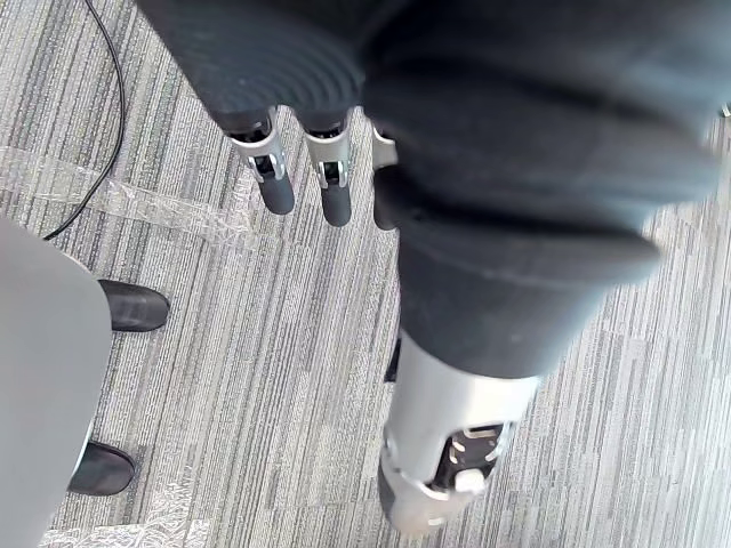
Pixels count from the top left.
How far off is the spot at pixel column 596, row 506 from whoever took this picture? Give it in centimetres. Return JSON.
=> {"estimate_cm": 119.3}
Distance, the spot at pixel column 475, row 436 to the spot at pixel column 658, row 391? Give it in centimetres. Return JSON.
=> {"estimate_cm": 179.1}
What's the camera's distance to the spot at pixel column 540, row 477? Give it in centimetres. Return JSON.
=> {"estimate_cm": 100.9}
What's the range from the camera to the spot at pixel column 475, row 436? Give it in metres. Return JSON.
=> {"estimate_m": 0.065}
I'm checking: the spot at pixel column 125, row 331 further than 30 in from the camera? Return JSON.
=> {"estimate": false}
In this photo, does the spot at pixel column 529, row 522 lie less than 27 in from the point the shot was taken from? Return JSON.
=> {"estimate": false}
